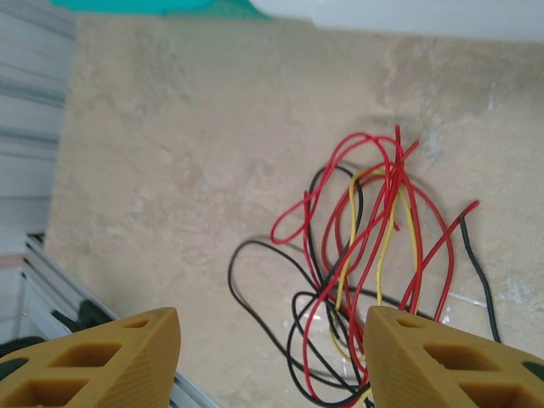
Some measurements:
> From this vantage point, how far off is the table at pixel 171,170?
38.8 cm
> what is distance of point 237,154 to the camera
33.3 cm
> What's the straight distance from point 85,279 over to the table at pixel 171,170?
24.4 cm
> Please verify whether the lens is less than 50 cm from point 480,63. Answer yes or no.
yes
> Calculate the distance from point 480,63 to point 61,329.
64.3 cm
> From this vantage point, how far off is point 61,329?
53.4 cm
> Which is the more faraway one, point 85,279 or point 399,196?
point 85,279
